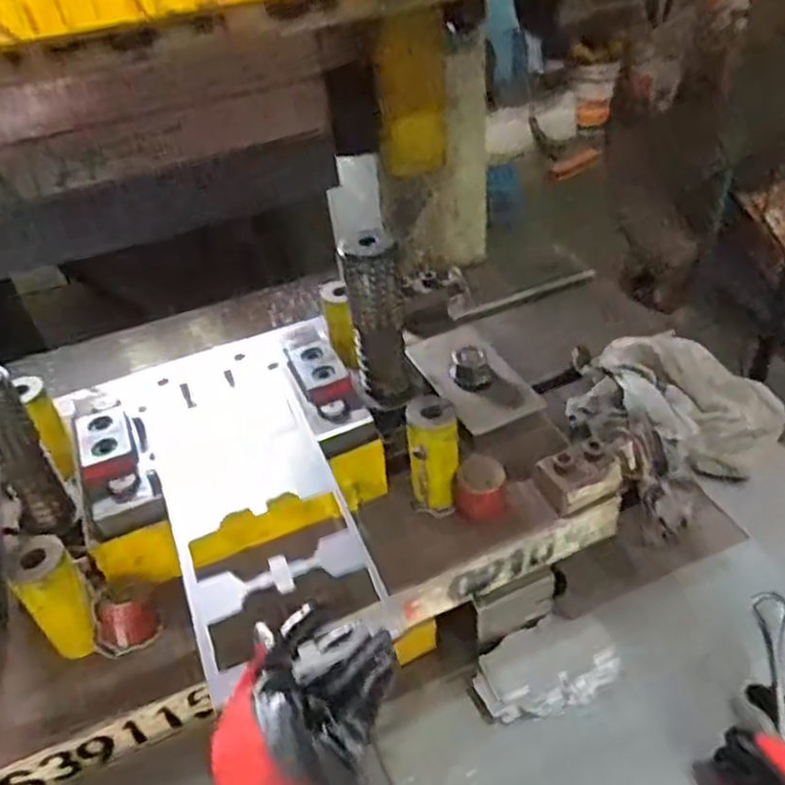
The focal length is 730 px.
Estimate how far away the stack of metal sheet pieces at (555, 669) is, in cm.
62.3
